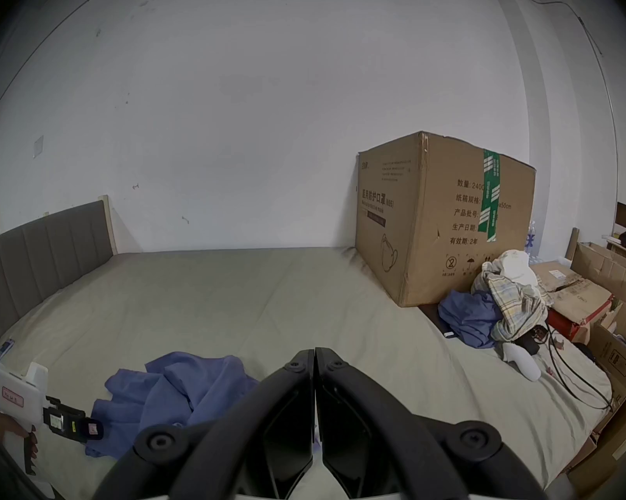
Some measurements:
- Along the viewing direction, how far away is the spot at (194, 116)? Reply in plain English.
- Depth: 912 millimetres.
- Camera distance of the spot at (392, 263)? Reply in plain English.
- Estimated at 684 millimetres.
- Which is the more faraway one, the spot at (460, 389) or the spot at (248, 206)? Reply in plain English.
- The spot at (248, 206) is the more distant one.
- distance the spot at (412, 191) and the spot at (248, 206)
Reply in plain English.
- 814 millimetres or so.
